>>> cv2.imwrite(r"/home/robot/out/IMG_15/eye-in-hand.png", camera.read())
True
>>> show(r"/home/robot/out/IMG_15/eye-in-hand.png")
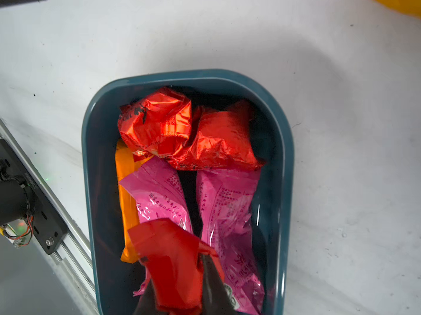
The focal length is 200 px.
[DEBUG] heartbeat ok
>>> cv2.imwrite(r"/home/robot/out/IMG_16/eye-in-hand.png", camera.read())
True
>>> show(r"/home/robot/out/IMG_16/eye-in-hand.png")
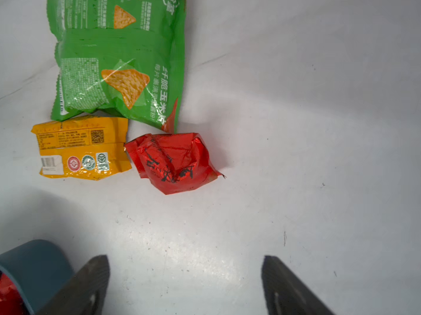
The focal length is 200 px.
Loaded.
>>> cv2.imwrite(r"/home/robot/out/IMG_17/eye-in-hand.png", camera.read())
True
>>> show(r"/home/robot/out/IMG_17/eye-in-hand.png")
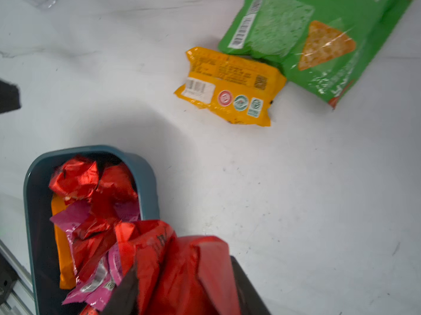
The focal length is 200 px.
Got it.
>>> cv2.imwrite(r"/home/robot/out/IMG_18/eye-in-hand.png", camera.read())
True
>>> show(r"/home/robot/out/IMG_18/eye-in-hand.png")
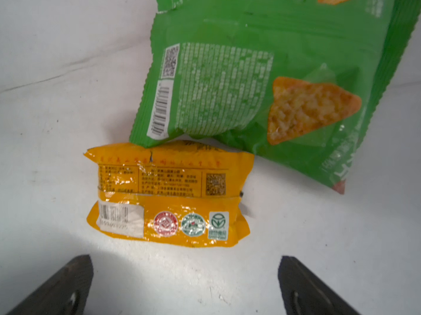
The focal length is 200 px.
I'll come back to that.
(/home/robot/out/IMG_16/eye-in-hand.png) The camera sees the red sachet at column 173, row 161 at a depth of eighteen centimetres.
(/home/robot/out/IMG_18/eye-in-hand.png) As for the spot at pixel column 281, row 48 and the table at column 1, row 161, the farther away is the table at column 1, row 161.
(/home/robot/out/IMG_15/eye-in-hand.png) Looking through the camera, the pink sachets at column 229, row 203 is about sixteen centimetres away.
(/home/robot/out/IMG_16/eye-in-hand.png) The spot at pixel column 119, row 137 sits twenty centimetres from the camera.
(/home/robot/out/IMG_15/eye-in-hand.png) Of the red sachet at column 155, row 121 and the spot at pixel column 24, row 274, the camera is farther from the spot at pixel column 24, row 274.
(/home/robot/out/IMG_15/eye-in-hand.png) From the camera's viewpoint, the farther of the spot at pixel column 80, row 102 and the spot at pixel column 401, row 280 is the spot at pixel column 80, row 102.
